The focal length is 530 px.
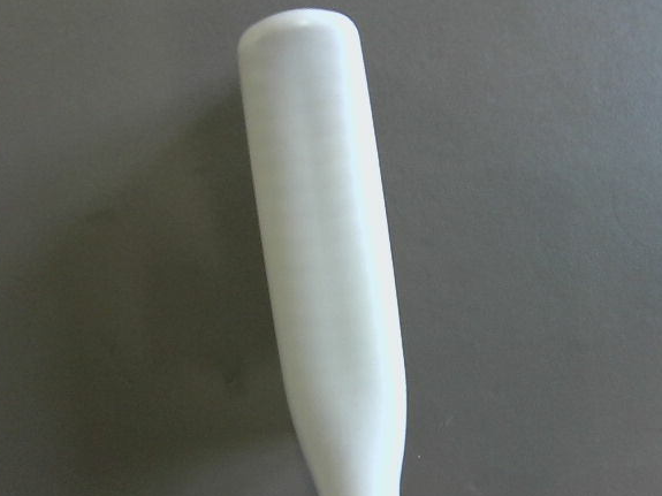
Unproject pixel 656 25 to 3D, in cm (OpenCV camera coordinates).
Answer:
(13.2, -9.0, 21.3)

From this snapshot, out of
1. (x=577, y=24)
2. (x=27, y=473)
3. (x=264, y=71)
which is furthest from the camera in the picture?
(x=27, y=473)

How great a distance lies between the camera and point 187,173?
22.7 centimetres

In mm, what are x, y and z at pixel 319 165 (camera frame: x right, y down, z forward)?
(-4, -25, 163)

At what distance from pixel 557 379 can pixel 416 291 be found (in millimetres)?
68

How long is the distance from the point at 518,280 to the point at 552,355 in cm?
3.4

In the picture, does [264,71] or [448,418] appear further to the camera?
[448,418]

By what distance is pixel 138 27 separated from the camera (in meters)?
0.227

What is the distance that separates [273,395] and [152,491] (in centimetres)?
6.8

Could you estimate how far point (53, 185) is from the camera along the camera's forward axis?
9.10 inches

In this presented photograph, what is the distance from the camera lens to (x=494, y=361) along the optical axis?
221mm

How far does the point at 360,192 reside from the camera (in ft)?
0.544

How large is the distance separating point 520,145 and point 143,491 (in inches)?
8.59

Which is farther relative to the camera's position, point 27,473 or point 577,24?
point 27,473

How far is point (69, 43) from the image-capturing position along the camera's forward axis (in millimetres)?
229

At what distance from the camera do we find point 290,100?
16.5 cm

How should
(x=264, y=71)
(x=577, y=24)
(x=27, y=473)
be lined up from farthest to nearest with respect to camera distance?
(x=27, y=473) → (x=577, y=24) → (x=264, y=71)

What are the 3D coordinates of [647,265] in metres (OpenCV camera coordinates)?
(0.129, 0.007, 0.216)

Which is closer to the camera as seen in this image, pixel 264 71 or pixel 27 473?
pixel 264 71

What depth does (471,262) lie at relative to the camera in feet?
0.724

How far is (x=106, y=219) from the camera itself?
0.230 m

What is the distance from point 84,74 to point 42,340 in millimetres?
117
